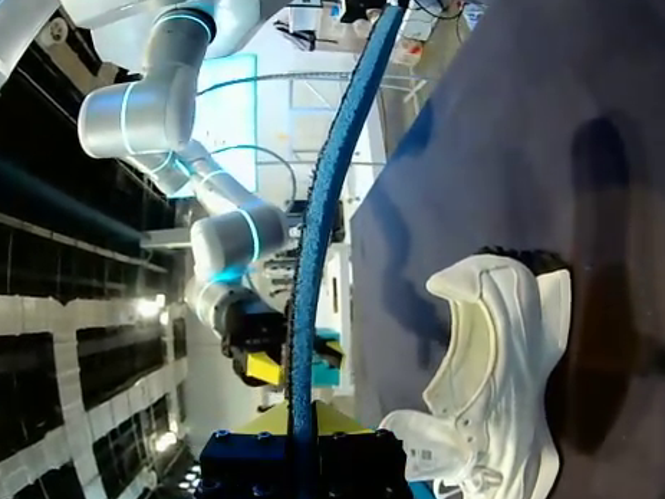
### please estimate depth for the spot at pixel (233,69)
Tell me briefly.
1.80m or so.

### Find the depth of the spot at pixel (68,246). Tell me briefly.
Depth: 3.37m.

### Check if the spot at pixel (318,28) is closer to camera than the spot at pixel (171,348).
yes

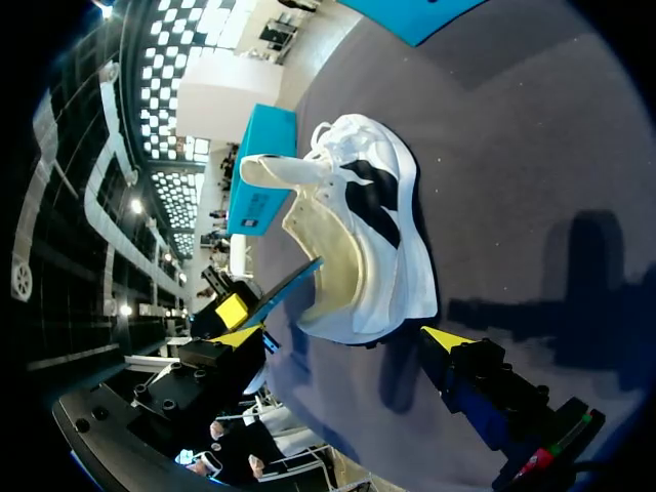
### please estimate depth for the spot at pixel (313,100)
Tell me briefly.
0.48m or so.

### Find the depth of the spot at pixel (433,161). Tell me briefly.
Depth: 0.20m.

### Check if the spot at pixel (206,274) is closer to camera than the spot at pixel (398,241).
no

